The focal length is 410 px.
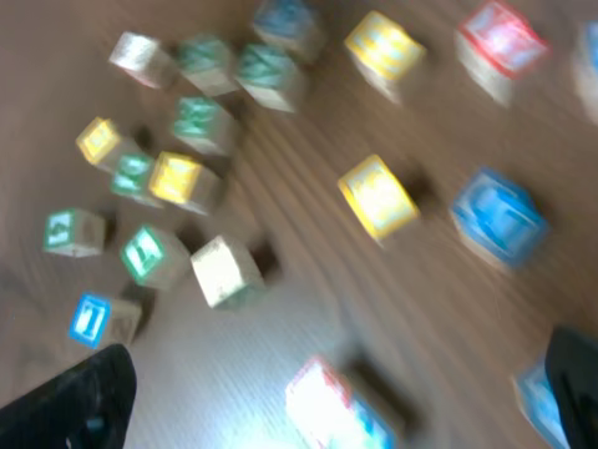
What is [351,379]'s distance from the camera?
0.238m

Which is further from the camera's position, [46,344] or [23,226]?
[23,226]

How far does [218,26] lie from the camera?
36.1 cm

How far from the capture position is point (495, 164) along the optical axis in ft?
0.772

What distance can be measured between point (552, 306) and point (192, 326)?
23.1 centimetres

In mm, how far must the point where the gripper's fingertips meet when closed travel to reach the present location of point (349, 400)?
128

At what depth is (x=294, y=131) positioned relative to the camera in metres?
0.300

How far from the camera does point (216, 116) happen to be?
0.998 feet

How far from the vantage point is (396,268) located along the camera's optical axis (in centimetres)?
24.5

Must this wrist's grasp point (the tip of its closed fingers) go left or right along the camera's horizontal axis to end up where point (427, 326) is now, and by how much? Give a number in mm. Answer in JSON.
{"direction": "right", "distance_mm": 68}

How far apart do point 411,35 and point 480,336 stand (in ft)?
0.680

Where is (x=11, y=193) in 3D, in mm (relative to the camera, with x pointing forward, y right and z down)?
(419, -282, -30)

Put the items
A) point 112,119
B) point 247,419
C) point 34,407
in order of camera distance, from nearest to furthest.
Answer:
point 34,407, point 247,419, point 112,119

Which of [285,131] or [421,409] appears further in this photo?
[285,131]

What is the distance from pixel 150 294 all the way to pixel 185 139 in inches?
4.77

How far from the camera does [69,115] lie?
41.4cm

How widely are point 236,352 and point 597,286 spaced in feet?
0.718

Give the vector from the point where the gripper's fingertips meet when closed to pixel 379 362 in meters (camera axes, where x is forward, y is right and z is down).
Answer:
(0.140, 0.040, 0.047)

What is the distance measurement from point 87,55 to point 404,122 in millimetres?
345

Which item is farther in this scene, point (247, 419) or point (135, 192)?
point (135, 192)

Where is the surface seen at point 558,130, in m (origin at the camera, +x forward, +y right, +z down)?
(0.225, 0.153, -0.055)

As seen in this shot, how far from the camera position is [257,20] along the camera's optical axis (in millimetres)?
304

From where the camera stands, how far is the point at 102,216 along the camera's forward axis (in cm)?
35.9

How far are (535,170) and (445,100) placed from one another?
73 millimetres

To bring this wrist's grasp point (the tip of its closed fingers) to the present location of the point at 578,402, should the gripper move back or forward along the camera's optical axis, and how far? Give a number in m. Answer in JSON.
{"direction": "back", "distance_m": 0.017}

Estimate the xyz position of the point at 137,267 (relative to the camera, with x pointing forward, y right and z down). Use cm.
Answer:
(28.9, -11.1, 3.0)

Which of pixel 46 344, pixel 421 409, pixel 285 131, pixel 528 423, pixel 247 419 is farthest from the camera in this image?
pixel 46 344
